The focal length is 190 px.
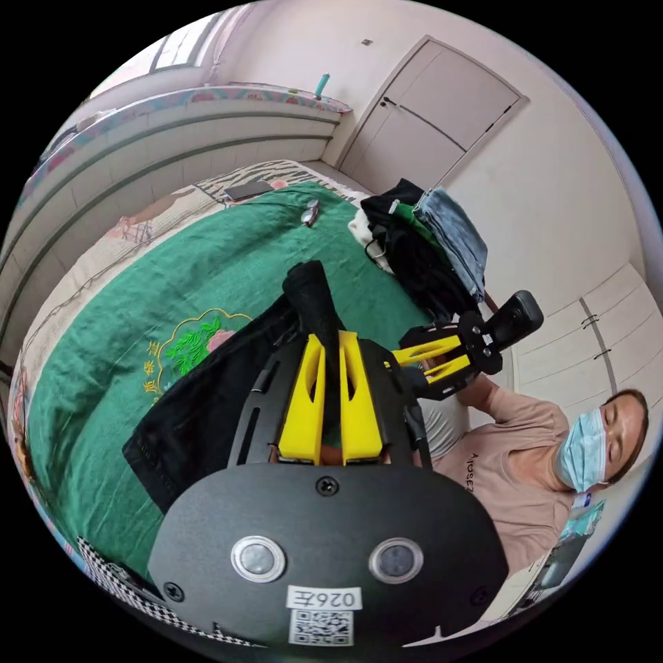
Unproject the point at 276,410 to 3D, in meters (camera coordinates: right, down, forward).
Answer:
(-0.023, 0.030, 0.073)

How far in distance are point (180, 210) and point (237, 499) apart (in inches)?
27.79

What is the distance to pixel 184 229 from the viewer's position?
0.377 metres

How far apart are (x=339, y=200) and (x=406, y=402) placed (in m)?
0.859

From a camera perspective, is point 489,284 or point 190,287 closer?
point 190,287

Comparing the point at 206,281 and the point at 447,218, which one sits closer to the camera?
the point at 206,281

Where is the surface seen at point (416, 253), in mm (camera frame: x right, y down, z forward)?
(250, -249, 521)

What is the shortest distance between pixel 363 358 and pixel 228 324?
35.4cm

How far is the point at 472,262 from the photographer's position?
54.9 centimetres

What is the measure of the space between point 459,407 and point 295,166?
1.179 meters

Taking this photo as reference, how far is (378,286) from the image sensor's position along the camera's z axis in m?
0.589

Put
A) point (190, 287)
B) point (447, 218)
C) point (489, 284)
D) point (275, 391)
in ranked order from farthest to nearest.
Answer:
point (489, 284)
point (447, 218)
point (190, 287)
point (275, 391)

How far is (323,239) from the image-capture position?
1.868 feet

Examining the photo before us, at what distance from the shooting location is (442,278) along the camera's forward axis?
1.707 feet

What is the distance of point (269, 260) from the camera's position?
0.463 metres

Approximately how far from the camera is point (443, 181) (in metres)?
1.410

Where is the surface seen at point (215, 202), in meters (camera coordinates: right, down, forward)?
(-0.375, -0.425, 0.463)

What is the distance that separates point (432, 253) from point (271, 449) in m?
0.628

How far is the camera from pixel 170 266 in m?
0.332

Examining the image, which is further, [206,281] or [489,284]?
[489,284]

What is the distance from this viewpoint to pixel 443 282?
1.709ft

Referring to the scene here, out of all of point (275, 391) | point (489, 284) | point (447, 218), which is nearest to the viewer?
point (275, 391)

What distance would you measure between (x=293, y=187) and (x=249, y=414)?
0.816 metres
